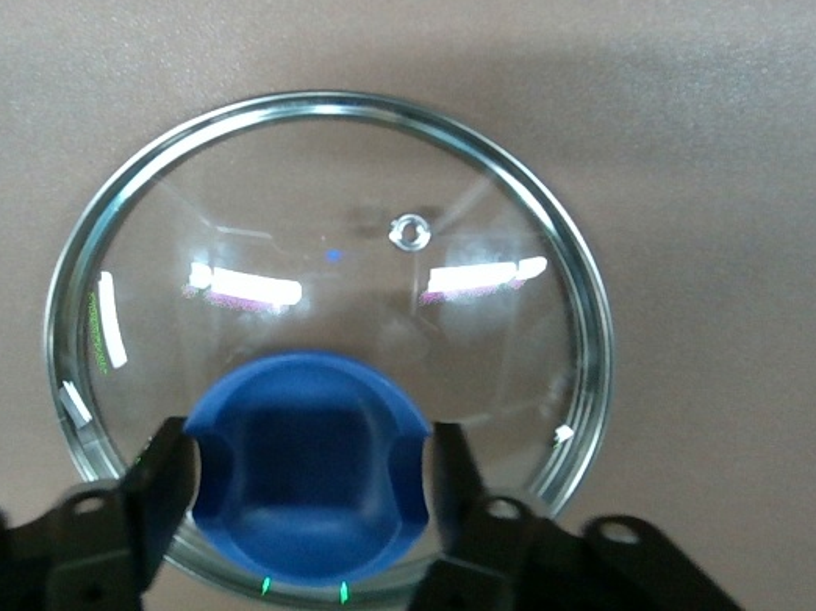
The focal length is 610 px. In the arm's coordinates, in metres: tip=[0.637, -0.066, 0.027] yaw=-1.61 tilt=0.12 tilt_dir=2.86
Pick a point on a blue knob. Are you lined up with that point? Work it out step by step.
Blue knob: at (305, 485)
Spot straight below the gripper: (312, 471)
Gap right in the picture ≈ 0.001 m
Gap up in the picture ≈ 0.010 m (measured in the arm's xy plane; from this camera angle, the point appears below the landing spot)
Picture right, in the arm's axes = (cos(yaw), sin(yaw)) = (cos(-1.61), sin(-1.61)) = (-0.039, -0.999)
Picture up, in the arm's axes = (-sin(yaw), cos(yaw)) = (0.999, -0.039)
Move = gap right × picture right + gap up × picture up = 0.001 × (-0.039, -0.999) + 0.010 × (0.999, -0.039) = (0.010, -0.001) m
Goal = tip + move = (0.637, -0.066) + (0.010, -0.001) = (0.647, -0.067) m
Distance to move = √(0.010² + (-0.001)²) = 0.010 m
Lined up (within 0.02 m)? 0.010 < 0.02, so yes
